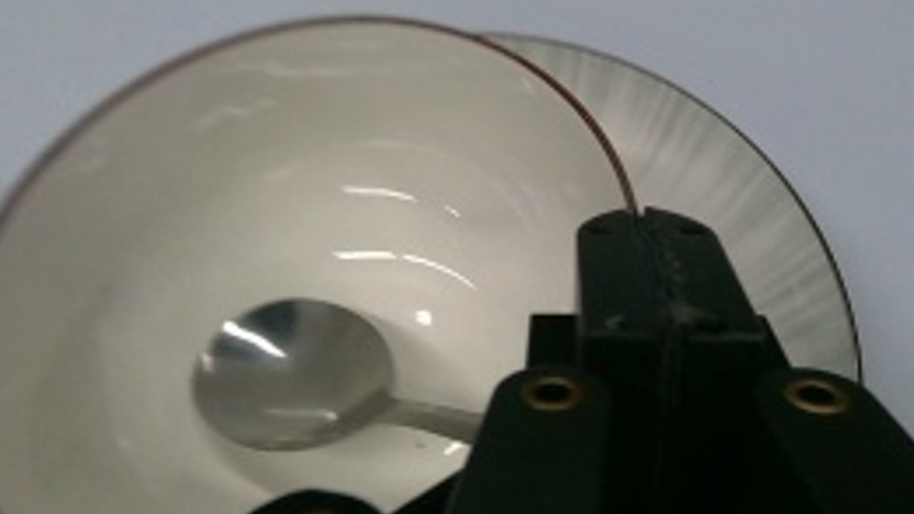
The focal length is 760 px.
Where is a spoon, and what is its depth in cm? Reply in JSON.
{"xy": [292, 379], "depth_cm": 16.8}
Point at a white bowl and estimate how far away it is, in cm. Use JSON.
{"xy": [348, 166], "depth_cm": 17.1}
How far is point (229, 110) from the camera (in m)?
0.157
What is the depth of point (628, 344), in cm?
7.8
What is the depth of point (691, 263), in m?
0.093
